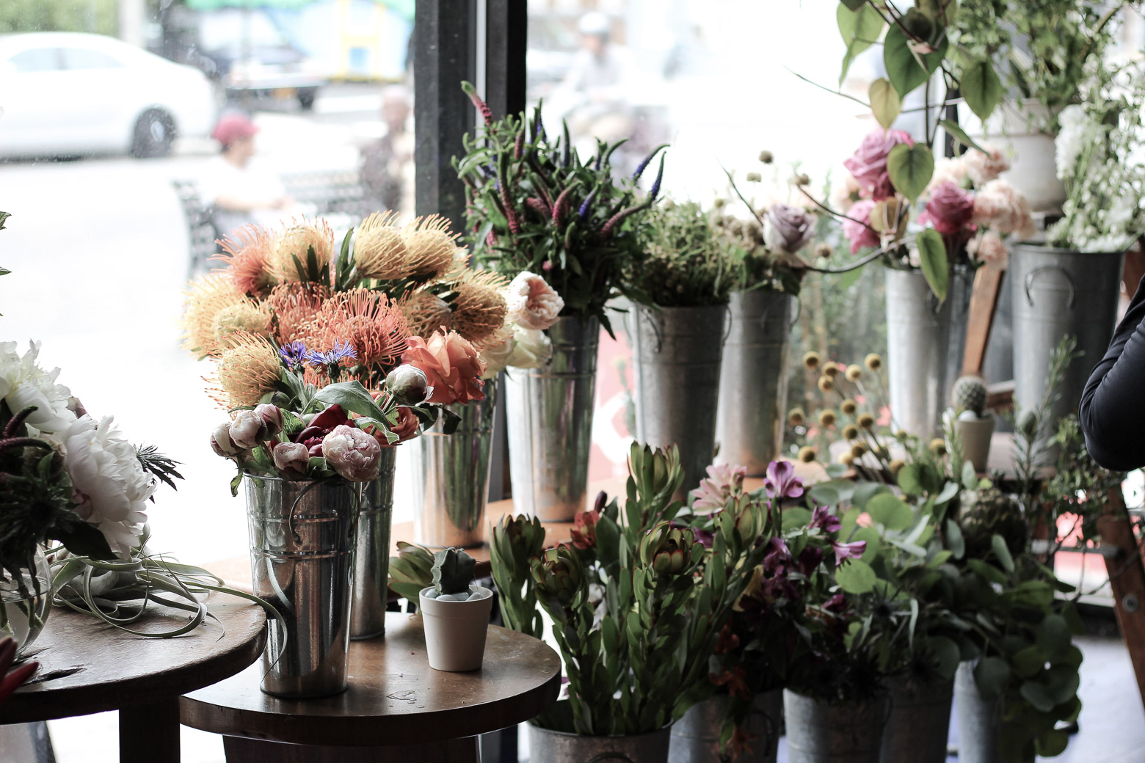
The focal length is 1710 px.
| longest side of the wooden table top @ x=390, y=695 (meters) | 0.5 |
